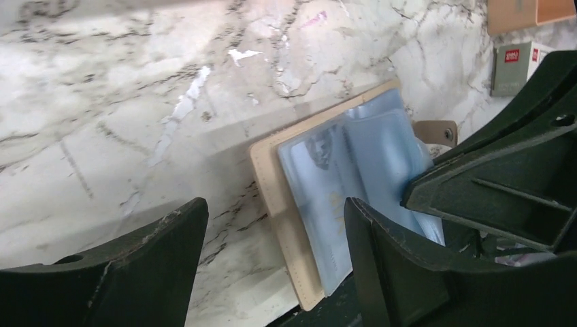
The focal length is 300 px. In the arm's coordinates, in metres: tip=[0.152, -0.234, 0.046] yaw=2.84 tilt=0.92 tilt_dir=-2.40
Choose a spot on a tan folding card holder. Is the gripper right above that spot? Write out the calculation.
Tan folding card holder: at (289, 231)
Spot straight below the gripper: (245, 192)
Error right in the picture: about 0.019 m
Error up in the picture: about -0.023 m
Picture right, in the arm's axes = (cos(yaw), sin(yaw)) = (cos(2.84), sin(2.84)) = (-0.955, 0.297)
Picture up, in the arm's axes = (-sin(yaw), cos(yaw)) = (-0.297, -0.955)
Move = error right * picture right + error up * picture up = 0.019 * (-0.955, 0.297) + (-0.023) * (-0.297, -0.955) = (-0.011, 0.028) m
Target = tip + move = (0.152, -0.234) + (-0.011, 0.028) = (0.141, -0.206) m
Length of the move = sqrt((-0.011)^2 + 0.028^2) = 0.030 m
Lined up (within 0.02 m)? 0.030 >= 0.02, so no
